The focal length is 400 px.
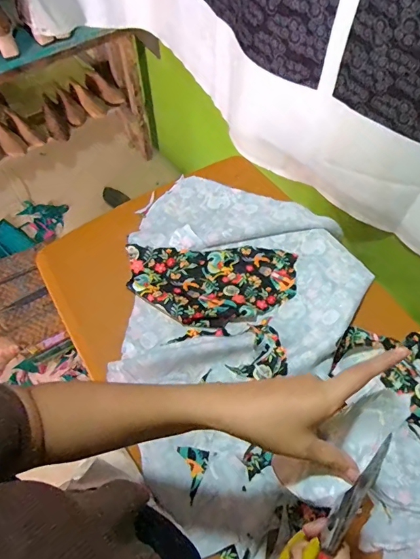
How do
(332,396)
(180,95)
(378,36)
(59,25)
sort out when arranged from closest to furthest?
(332,396), (378,36), (59,25), (180,95)

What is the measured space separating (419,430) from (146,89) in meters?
1.367

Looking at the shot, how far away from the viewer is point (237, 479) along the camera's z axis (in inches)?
21.76

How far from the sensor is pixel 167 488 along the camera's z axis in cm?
55.3

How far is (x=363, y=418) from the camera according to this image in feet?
1.045

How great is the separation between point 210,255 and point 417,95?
1.350 feet

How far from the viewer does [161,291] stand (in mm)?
675

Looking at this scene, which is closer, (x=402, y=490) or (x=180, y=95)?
(x=402, y=490)

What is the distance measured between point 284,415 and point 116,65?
4.871 ft

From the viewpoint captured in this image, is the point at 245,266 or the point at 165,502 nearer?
the point at 165,502

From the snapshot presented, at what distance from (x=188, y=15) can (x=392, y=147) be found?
2.089ft

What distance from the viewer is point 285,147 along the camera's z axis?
89.3cm

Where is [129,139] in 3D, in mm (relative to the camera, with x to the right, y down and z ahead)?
(-342, -593, 1706)

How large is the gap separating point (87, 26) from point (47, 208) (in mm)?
683

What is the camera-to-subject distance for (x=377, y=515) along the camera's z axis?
53.4 centimetres

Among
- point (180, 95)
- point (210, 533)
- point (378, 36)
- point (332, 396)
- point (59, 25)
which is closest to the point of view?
point (332, 396)

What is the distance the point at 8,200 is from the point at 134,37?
33.78 inches

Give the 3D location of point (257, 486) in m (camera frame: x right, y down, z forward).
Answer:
(0.064, 0.282, 0.548)

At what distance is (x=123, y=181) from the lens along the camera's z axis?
177.8 cm

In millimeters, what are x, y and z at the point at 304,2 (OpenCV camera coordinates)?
(150, -439, 639)

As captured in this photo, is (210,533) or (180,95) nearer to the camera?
(210,533)

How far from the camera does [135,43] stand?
1291 millimetres

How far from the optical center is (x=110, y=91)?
1635 millimetres
